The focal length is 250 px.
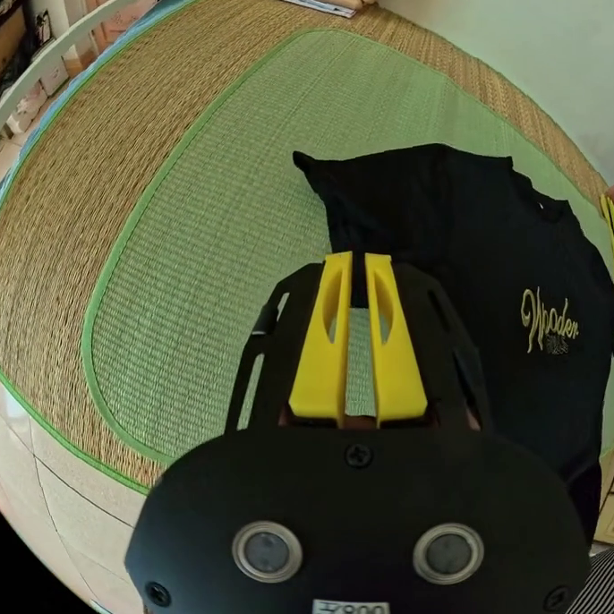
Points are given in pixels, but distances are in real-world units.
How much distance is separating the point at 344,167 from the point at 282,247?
0.126 meters

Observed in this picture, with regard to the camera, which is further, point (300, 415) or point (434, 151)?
point (434, 151)

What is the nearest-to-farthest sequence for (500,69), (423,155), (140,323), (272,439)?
(272,439), (140,323), (423,155), (500,69)

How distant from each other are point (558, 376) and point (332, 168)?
0.499 m

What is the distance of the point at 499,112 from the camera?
1.112 feet

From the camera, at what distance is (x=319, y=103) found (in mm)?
276

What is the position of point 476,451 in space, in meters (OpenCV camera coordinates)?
(0.037, 0.036, 0.045)

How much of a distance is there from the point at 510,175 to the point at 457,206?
0.561ft

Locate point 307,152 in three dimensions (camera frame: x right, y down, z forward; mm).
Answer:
(-6, -182, 267)

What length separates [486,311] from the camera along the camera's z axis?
0.286 metres

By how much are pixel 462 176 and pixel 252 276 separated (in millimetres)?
323

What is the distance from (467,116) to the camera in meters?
0.316

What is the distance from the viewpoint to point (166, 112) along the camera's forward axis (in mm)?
244

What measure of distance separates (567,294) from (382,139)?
45.1 centimetres

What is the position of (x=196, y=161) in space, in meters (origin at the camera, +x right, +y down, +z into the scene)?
(-0.133, -0.156, 0.245)

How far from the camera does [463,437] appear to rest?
1.92 inches

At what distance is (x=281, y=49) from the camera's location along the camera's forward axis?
10.83 inches

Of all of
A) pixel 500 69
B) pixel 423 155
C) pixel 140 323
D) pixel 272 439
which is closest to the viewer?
pixel 272 439

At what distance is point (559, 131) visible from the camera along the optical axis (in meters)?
0.393

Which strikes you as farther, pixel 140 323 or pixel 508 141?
pixel 508 141

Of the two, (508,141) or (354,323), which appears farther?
(508,141)

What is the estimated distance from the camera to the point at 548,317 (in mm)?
295

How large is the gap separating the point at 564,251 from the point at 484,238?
249 millimetres
